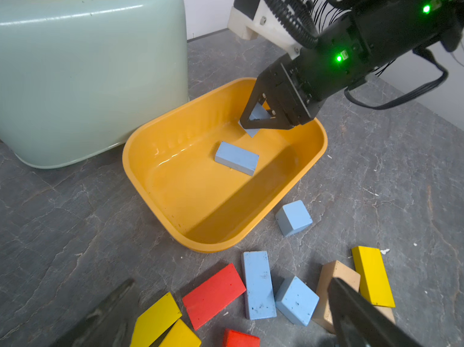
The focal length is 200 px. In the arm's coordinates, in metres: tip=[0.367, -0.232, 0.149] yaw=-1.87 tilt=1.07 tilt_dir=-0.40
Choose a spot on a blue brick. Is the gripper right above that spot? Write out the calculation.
Blue brick: pixel (258, 284)
Spot straight below the gripper: (209, 298)
Error right in the image ≈ 0.052 m
Error up in the image ≈ 0.013 m
Image right, in the arm's axes = (cos(yaw), sin(yaw)) = (cos(-1.87), sin(-1.87)) = (-0.295, -0.956)
Image up, in the arm's axes = (-sin(yaw), cos(yaw)) = (0.956, -0.295)
Move = error right × image right + error up × image up = 0.052 × (-0.295, -0.956) + 0.013 × (0.956, -0.295) = (-0.003, -0.054) m
New position = tip + move = (0.367, -0.232) + (-0.003, -0.054) = (0.364, -0.286) m
Length of the move = √((-0.003)² + (-0.054)²) = 0.054 m
Lined up (within 0.02 m)? 0.054 ≥ 0.02, so no
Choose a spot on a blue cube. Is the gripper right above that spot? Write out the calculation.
Blue cube: pixel (296, 300)
Spot straight below the gripper: (209, 298)
Error right in the image ≈ 0.085 m
Error up in the image ≈ -0.002 m
Image right, in the arm's axes = (cos(yaw), sin(yaw)) = (cos(-1.87), sin(-1.87)) = (-0.295, -0.956)
Image up, in the arm's axes = (-sin(yaw), cos(yaw)) = (0.956, -0.295)
Move = error right × image right + error up × image up = 0.085 × (-0.295, -0.956) + (-0.002) × (0.956, -0.295) = (-0.027, -0.081) m
New position = tip + move = (0.367, -0.232) + (-0.027, -0.081) = (0.340, -0.313) m
Length of the move = √((-0.027)² + (-0.081)²) = 0.085 m
Lined up (within 0.02 m)? 0.085 ≥ 0.02, so no
